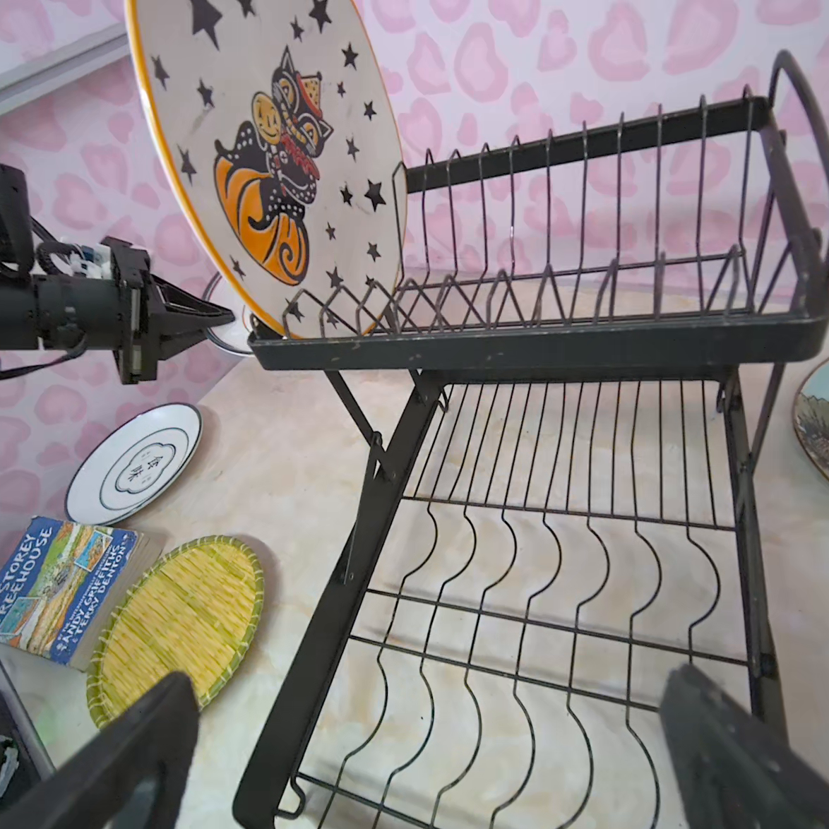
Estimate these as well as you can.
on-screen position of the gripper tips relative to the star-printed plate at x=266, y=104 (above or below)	below
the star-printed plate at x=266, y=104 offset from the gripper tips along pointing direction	24.8 cm
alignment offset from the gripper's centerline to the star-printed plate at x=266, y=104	left by 8.4 cm, then up by 11.8 cm
